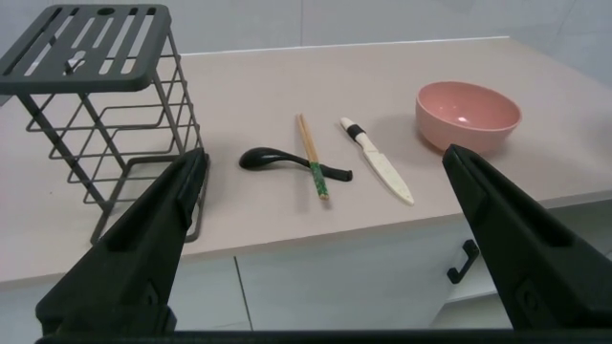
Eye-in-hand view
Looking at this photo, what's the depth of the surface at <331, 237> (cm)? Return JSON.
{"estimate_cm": 37.7}

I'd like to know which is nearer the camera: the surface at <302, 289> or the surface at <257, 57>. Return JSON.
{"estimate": "surface at <302, 289>"}

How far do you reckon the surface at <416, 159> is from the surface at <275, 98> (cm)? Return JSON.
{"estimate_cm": 29.4}

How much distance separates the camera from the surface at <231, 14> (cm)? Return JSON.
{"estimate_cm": 74.0}

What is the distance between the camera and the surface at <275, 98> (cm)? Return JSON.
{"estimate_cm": 61.9}

